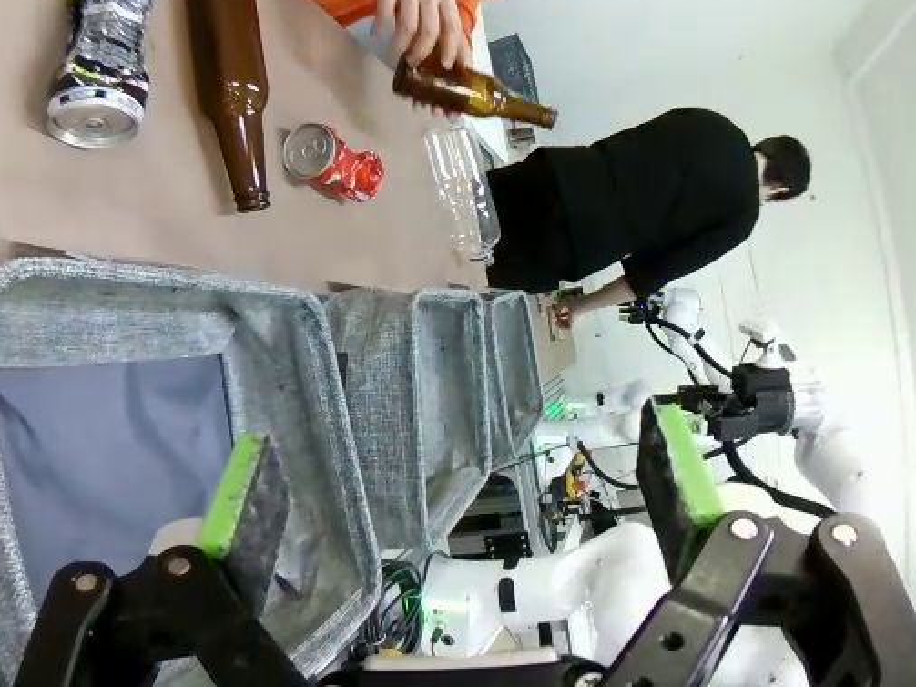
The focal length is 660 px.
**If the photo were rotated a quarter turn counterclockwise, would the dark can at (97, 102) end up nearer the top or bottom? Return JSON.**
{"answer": "bottom"}

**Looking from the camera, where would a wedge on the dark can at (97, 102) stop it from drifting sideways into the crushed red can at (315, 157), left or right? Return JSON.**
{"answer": "right"}

